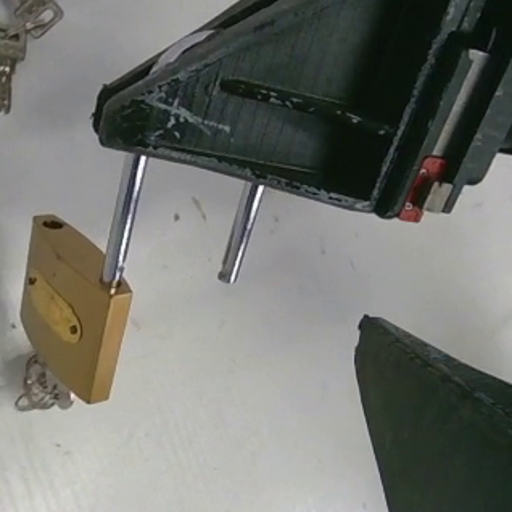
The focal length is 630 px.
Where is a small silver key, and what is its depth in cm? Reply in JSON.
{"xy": [4, 39], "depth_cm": 27.5}
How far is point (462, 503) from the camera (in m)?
0.093
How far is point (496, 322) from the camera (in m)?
0.505
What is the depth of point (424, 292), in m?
0.449
